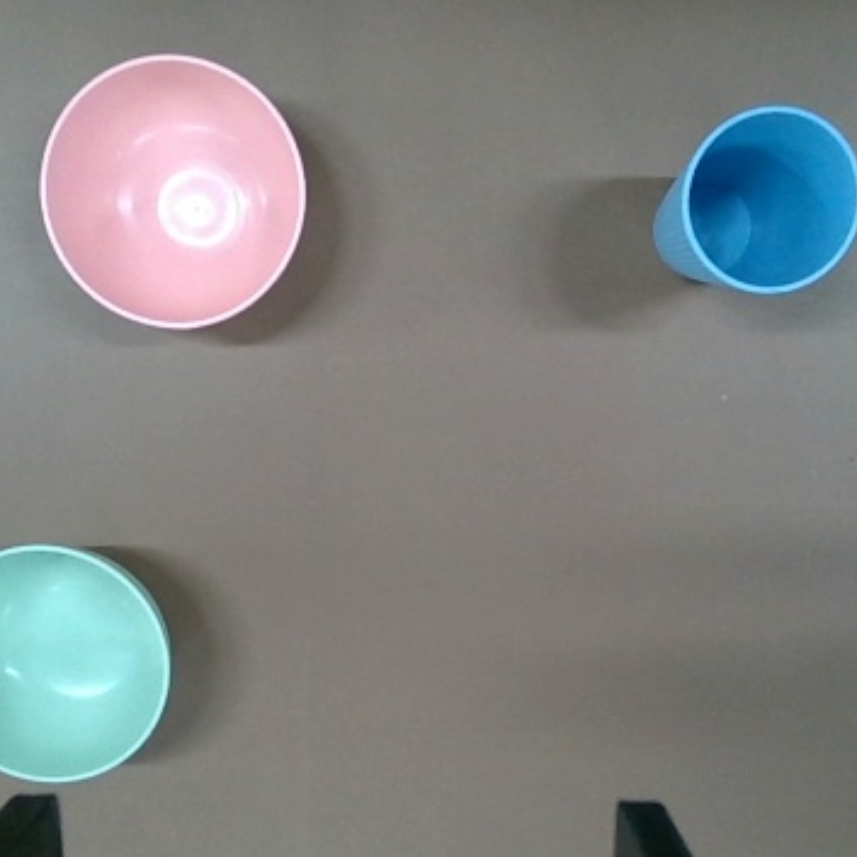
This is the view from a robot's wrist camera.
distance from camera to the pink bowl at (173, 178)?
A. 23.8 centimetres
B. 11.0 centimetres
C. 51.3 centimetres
C.

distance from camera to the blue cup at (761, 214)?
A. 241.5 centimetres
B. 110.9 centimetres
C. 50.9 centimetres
C.

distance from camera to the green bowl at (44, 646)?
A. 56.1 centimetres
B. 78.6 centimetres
A.

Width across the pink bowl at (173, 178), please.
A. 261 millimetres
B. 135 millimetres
B.

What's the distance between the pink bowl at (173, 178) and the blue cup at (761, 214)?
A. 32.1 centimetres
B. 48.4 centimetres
A.

